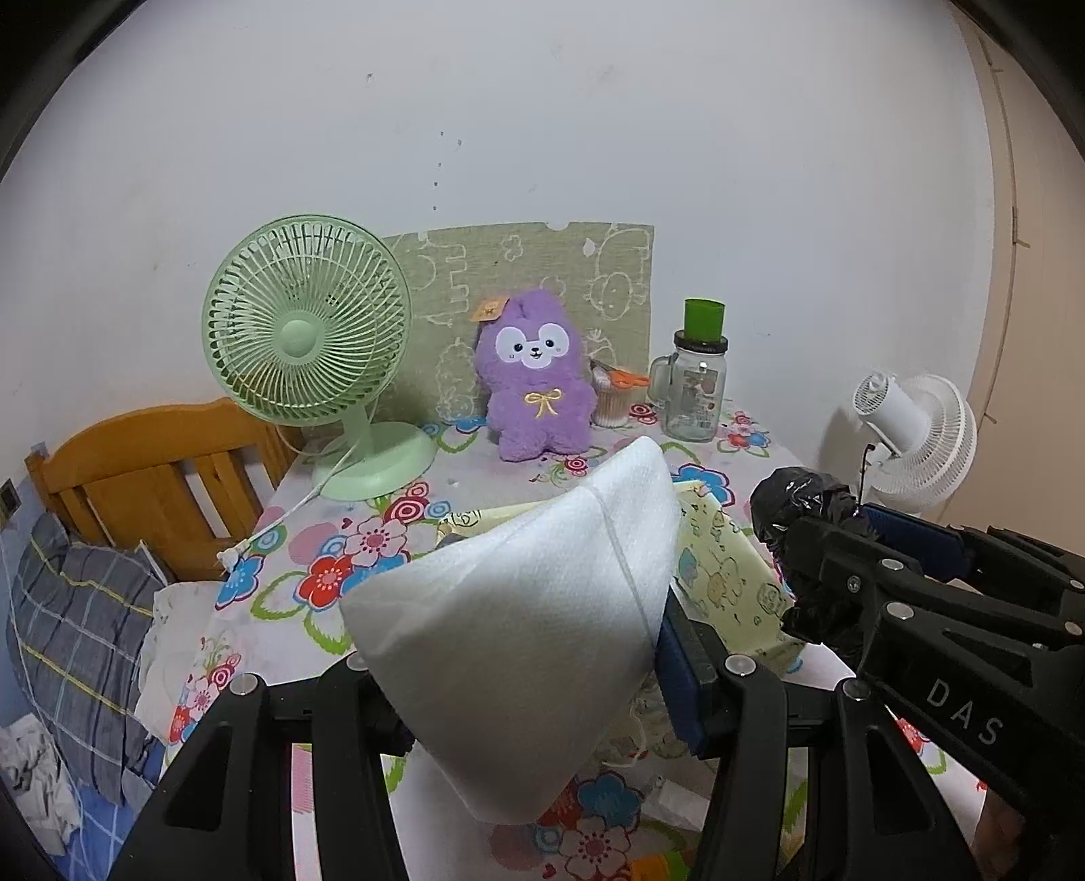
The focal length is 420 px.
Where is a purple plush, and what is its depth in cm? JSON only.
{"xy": [529, 365], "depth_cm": 48.7}
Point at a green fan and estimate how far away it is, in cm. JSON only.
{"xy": [306, 307], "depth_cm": 30.2}
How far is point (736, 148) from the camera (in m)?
0.441
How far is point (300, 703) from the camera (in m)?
0.066
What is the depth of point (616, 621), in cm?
8.7
